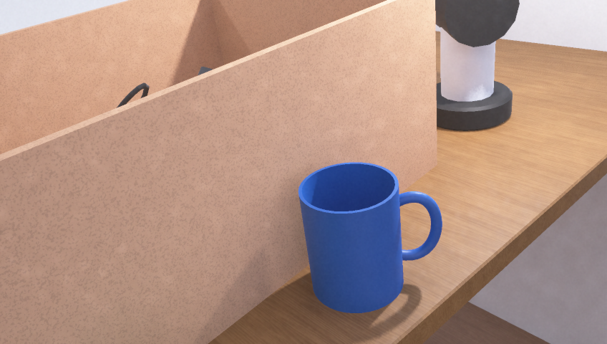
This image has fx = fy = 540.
Prompt: width of the mug at pixel column 359, row 239, in mm?
Response: 120 millimetres

